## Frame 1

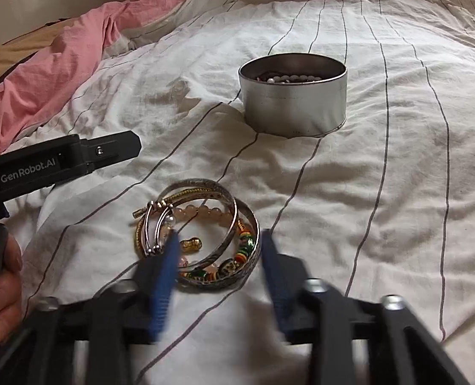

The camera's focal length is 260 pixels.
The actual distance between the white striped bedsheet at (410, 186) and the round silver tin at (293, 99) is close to 11 centimetres.
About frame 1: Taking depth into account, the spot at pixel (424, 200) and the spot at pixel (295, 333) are 13 centimetres apart.
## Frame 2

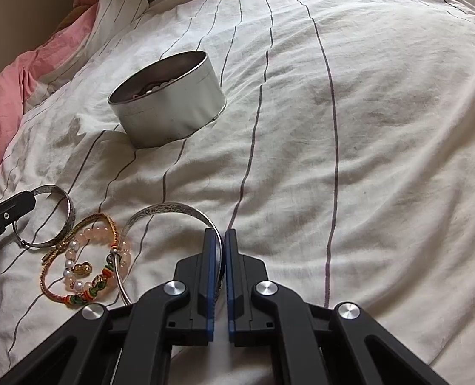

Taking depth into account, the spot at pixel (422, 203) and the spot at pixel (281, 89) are 13 centimetres apart.
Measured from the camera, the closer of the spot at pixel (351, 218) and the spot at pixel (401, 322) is the spot at pixel (401, 322).
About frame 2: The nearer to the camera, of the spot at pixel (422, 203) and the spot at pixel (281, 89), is the spot at pixel (422, 203).
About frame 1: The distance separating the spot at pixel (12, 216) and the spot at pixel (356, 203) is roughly 29 centimetres.
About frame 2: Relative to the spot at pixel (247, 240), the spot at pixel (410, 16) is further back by 7 centimetres.
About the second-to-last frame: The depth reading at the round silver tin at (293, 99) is 19 centimetres.
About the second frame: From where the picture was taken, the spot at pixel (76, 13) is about 61 centimetres away.
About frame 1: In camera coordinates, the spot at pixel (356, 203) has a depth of 15 centimetres.
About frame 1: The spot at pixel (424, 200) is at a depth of 14 centimetres.
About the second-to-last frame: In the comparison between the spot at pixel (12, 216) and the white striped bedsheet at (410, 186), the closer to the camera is the white striped bedsheet at (410, 186).
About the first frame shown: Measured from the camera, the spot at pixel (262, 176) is 18 centimetres away.
